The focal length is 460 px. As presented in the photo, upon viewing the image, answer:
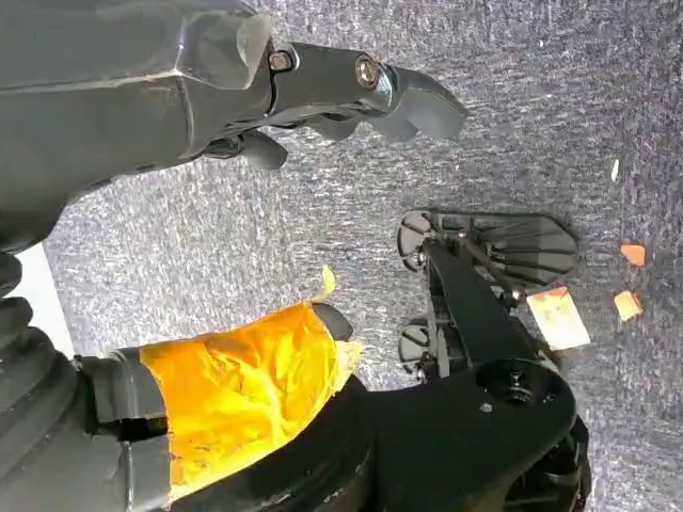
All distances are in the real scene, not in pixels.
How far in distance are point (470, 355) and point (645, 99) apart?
37.7 cm

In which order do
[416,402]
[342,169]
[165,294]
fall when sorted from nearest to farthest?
[416,402] → [342,169] → [165,294]

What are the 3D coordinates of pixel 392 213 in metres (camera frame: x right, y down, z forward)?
(0.074, -0.061, 0.670)

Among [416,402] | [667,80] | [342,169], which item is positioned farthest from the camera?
[342,169]

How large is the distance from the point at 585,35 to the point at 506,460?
1.552 feet

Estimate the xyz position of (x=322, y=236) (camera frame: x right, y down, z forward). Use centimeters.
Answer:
(-3.0, -3.2, 74.2)

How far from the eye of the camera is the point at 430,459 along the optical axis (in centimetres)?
20.3

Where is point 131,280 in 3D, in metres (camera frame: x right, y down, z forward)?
(-0.469, 0.054, 1.031)

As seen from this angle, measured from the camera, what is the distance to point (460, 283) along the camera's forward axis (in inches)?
16.75

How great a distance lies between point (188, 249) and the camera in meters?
0.907

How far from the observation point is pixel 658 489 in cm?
61.9

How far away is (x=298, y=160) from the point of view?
71.6cm

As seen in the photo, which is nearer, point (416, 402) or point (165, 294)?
point (416, 402)

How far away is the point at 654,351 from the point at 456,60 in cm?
43.8

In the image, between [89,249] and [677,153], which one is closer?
[677,153]

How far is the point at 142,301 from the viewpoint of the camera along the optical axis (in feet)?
3.413

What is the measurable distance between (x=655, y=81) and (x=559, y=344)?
1.101ft

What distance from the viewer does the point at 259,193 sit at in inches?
30.49

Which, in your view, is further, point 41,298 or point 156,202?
point 41,298

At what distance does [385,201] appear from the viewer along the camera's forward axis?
2.192 feet

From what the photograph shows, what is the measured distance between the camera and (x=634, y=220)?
0.523m

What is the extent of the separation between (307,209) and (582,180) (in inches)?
15.49

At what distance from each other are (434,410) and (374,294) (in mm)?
497
